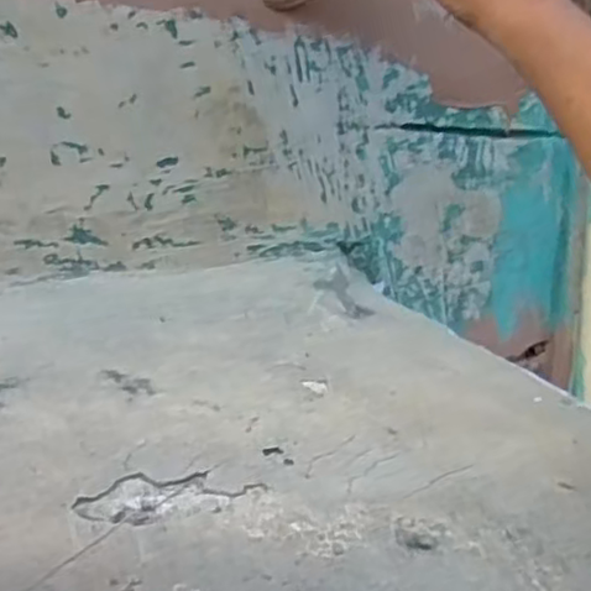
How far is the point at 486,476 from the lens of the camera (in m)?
0.34

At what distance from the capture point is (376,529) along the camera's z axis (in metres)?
0.30

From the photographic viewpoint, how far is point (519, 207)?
2.283 ft

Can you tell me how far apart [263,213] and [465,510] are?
12.02 inches

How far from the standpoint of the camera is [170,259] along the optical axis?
53.8 cm

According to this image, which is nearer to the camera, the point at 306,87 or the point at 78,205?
the point at 78,205

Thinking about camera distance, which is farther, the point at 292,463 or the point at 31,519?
the point at 292,463

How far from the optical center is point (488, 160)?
66.8 cm

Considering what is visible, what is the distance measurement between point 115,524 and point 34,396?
11.2 cm

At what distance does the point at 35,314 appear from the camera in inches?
18.34

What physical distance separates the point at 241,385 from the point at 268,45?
10.21 inches

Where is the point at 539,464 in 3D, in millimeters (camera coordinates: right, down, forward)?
(109, 75, 356)

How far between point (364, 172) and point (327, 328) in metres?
0.16

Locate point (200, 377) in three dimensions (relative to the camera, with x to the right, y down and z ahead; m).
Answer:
(-0.048, 0.042, 0.410)

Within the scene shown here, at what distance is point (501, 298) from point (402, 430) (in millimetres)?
361

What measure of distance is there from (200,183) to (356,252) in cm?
14.4

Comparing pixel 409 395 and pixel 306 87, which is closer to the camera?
pixel 409 395

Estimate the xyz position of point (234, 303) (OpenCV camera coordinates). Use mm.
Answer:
(-40, 5, 514)

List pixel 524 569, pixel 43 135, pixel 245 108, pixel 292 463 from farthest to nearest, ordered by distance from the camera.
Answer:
pixel 245 108
pixel 43 135
pixel 292 463
pixel 524 569

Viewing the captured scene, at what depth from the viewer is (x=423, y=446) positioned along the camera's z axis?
14.26 inches

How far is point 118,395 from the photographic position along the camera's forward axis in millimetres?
382

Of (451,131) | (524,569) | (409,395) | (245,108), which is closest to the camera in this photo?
(524,569)

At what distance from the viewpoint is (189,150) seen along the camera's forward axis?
530mm
